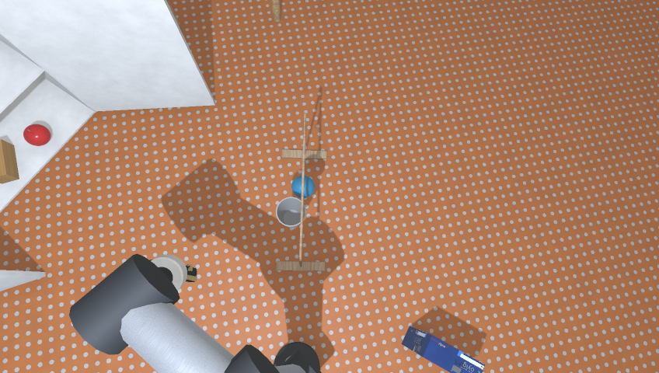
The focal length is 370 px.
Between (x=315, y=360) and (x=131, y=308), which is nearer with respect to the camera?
(x=131, y=308)

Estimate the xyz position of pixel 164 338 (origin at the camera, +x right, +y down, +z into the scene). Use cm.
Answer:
(-24.5, 22.5, 54.4)

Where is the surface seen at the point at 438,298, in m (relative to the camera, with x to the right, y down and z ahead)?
(0.363, 0.371, 1.220)

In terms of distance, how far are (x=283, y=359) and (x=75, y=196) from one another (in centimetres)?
86.5

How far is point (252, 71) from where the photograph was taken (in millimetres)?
1386

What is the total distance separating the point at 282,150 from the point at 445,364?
0.832 m

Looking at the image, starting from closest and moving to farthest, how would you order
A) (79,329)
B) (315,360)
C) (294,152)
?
(79,329) < (315,360) < (294,152)

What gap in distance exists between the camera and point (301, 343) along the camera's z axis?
44.77 inches

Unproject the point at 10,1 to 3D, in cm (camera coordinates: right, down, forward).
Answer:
(-69.8, -40.6, 80.4)

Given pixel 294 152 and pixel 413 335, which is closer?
pixel 413 335

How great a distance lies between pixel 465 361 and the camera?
969 mm

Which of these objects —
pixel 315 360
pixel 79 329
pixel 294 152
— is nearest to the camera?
pixel 79 329

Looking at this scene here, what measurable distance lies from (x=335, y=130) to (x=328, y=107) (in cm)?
9.4

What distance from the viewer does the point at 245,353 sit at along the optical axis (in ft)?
1.752

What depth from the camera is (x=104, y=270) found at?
116.8 cm

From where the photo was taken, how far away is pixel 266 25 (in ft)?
4.729

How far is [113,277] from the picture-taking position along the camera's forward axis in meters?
0.579

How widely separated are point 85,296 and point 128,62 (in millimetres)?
732

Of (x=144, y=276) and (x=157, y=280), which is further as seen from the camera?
(x=157, y=280)

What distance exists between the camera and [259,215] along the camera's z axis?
4.094 ft

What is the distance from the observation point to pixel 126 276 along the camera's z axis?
0.574 metres

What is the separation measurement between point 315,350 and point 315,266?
0.255 metres

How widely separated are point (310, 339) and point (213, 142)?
29.25 inches
